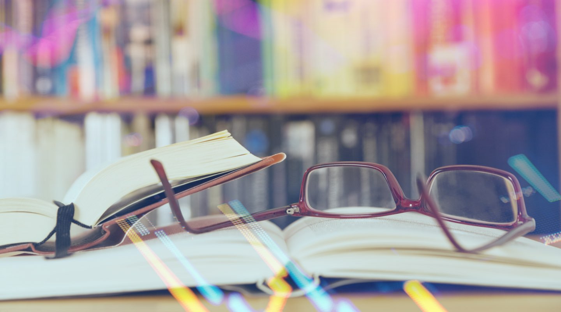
d(the eyeglass temple arm located at x=210, y=227, the eyeglass frame located at x=397, y=195): 4.5 in
distance from camera to the eyeglass frame located at x=397, y=195: 11.0 in
